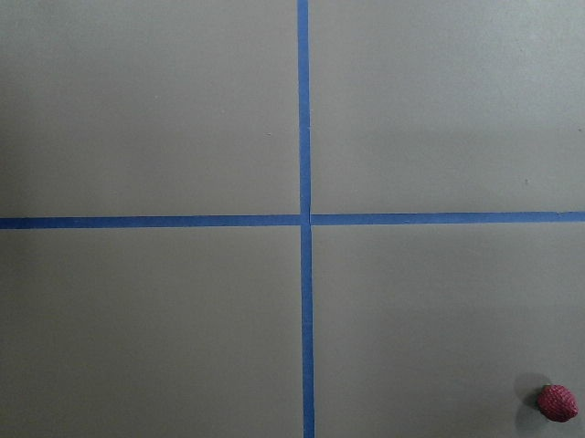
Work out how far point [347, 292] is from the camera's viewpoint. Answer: Roughly 15.1 inches
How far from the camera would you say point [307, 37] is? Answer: Roughly 15.4 inches
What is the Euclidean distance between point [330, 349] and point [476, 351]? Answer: Roughly 5.2 inches
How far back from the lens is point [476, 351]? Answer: Roughly 15.2 inches
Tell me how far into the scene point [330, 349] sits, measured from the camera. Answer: Roughly 15.0 inches
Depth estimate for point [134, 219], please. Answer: Roughly 15.0 inches
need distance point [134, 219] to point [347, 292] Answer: Roughly 8.0 inches
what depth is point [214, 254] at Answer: Roughly 15.0 inches
